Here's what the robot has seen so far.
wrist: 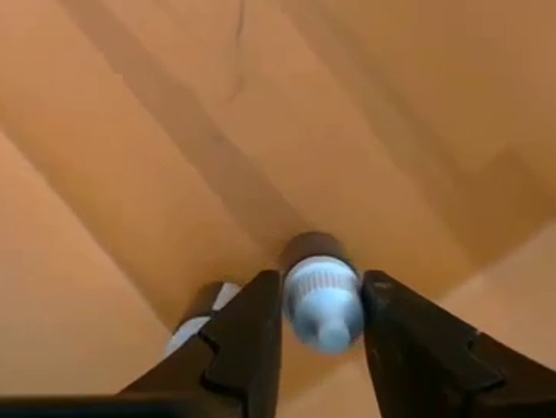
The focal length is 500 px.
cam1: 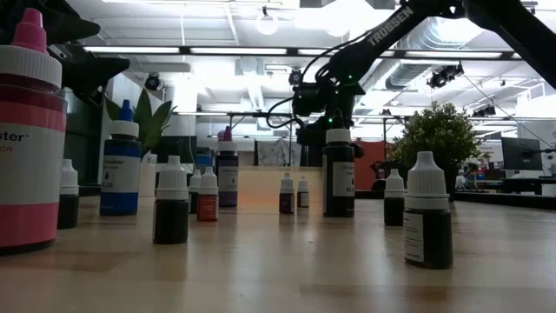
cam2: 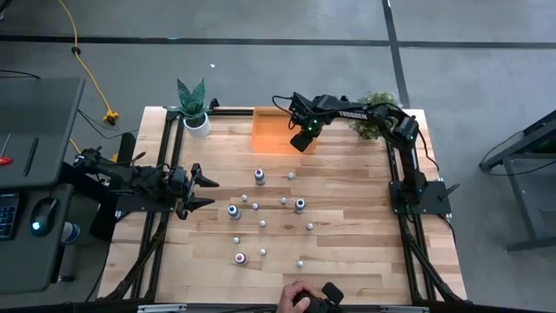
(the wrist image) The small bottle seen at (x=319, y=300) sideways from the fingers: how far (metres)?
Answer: left by 0.002 metres
